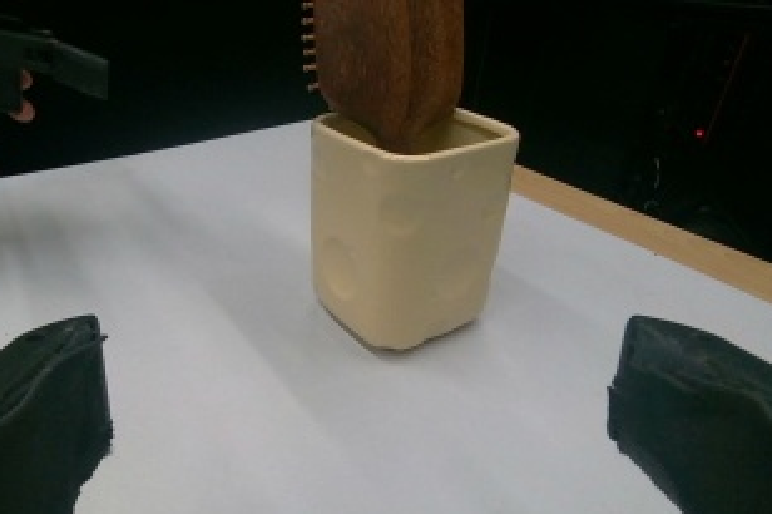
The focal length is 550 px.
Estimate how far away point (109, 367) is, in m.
0.29
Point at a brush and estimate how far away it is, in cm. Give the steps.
Pixel: (389, 63)
Opposite edges: (317, 76), (462, 76)
Size in the image = 462 − 317 = 145 px
Physical size ≈ 7.3 cm
Distance = focal length × physical size ÷ size in the image = 550 × 7.3 ÷ 145 = 27.7 cm
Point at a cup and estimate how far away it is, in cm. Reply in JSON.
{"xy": [409, 226], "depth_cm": 24.4}
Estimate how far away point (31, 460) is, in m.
0.07
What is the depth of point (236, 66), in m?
0.84
